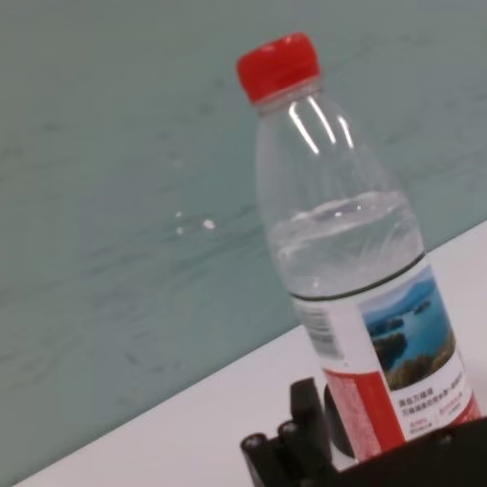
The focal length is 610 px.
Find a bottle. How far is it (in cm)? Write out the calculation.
Location: (342, 232)
Edge pixels: (275, 266), (413, 214)
Span in the image = √((413 - 275)² + (266 - 214)²) = 147 px
Real span ≈ 6.3 cm
Distance from the camera = focal length · real span / span in the image = 610 · 6.3 / 147 = 26.1 cm
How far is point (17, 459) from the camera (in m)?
0.48
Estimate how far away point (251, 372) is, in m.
0.52
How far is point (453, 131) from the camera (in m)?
0.65
